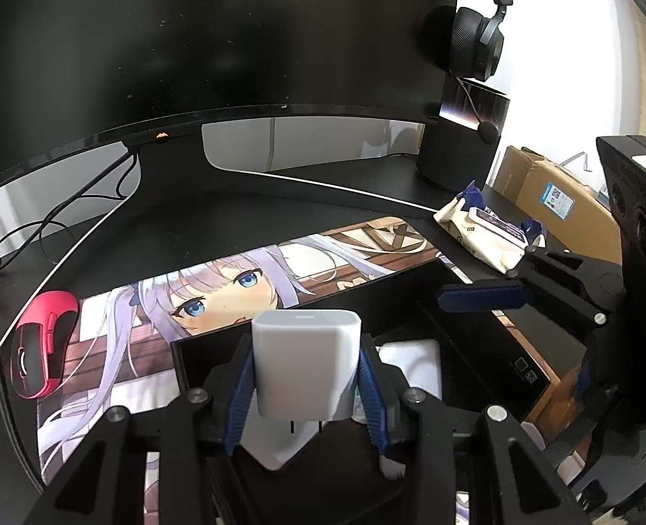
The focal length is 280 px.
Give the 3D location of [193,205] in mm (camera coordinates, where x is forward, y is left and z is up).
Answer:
(335, 167, 75)

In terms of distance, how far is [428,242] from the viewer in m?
0.32

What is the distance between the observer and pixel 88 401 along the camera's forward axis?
13.7 cm

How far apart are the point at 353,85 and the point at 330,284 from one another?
18.7cm

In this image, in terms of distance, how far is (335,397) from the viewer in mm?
101

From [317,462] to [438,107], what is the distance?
0.38m

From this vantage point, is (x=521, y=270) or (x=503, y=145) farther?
(x=503, y=145)

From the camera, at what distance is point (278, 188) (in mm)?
364

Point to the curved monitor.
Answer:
(171, 55)

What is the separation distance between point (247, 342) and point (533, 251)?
0.592ft

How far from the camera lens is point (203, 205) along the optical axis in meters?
0.34

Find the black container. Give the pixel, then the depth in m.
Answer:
(198, 345), 0.124 m

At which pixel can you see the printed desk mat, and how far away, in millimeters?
(226, 294), 235 millimeters

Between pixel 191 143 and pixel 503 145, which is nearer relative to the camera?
pixel 191 143

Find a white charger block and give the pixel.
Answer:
(306, 354)

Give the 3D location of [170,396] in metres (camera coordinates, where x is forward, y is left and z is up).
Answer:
(0.159, 0.105, -0.093)

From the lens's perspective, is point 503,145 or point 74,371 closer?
point 74,371

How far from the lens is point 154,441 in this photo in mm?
58

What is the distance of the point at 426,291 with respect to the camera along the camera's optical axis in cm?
19.7

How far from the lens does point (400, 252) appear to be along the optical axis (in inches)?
11.90

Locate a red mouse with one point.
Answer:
[44,345]

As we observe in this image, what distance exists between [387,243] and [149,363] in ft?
0.86
